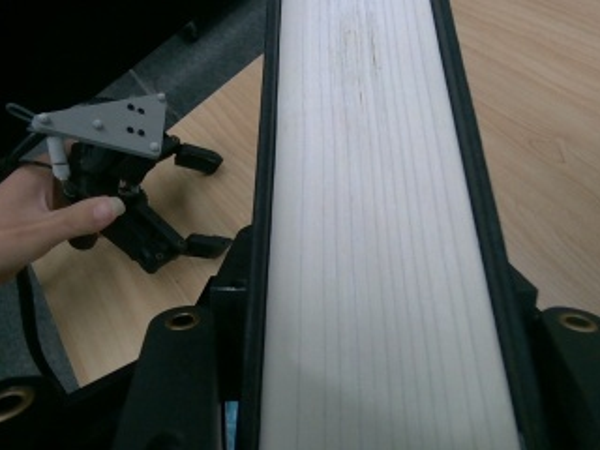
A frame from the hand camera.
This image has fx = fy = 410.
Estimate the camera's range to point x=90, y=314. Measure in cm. 37.8 cm.
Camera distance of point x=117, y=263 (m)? 0.394 m.
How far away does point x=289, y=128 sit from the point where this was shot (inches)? 3.5 in.
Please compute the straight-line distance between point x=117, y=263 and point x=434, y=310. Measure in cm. 38.1 cm.
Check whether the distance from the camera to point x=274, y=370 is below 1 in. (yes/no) No.
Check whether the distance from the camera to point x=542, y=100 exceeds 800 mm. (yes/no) No.
